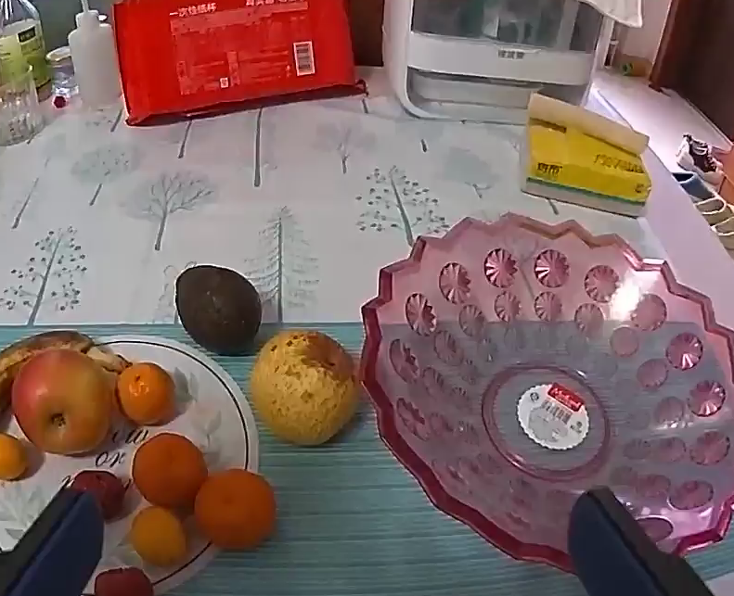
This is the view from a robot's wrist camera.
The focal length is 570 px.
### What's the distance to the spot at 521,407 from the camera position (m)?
0.380 m.

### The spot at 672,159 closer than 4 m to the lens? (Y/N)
Y.

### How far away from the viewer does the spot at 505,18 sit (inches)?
23.0 in.

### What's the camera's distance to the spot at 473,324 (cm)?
40.6 cm.

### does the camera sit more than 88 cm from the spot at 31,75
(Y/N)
N.

